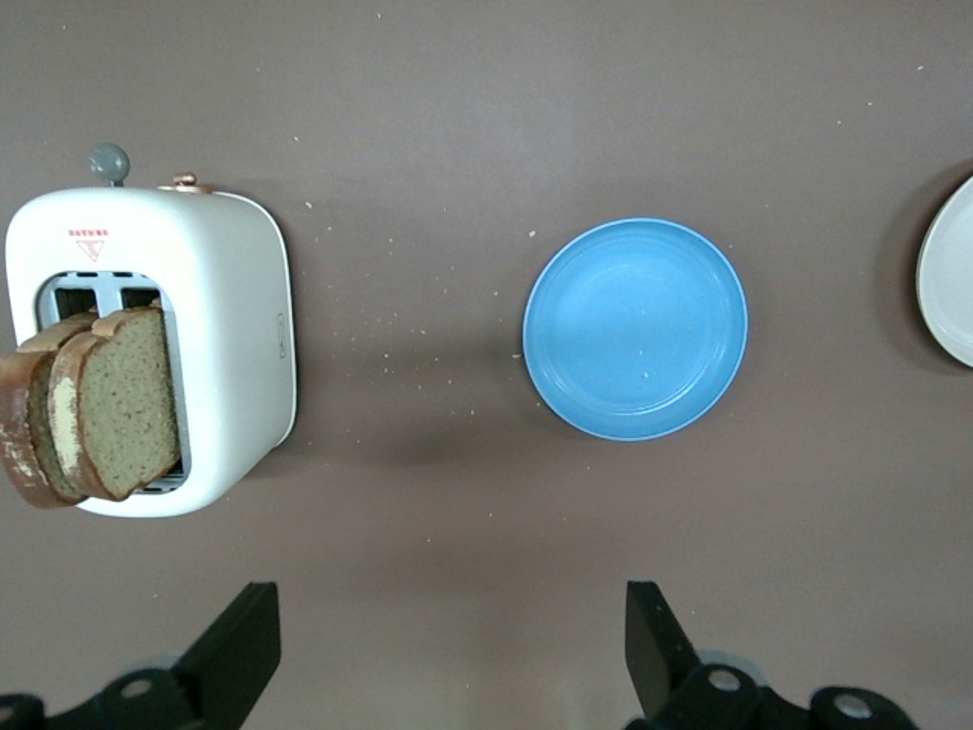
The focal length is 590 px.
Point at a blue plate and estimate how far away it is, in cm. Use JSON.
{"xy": [636, 312], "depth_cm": 53.2}
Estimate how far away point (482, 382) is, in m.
0.553
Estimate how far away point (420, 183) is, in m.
0.509
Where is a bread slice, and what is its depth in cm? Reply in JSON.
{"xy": [110, 402], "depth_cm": 33.8}
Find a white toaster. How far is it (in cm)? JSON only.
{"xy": [110, 250], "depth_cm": 36.2}
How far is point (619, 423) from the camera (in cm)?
55.0
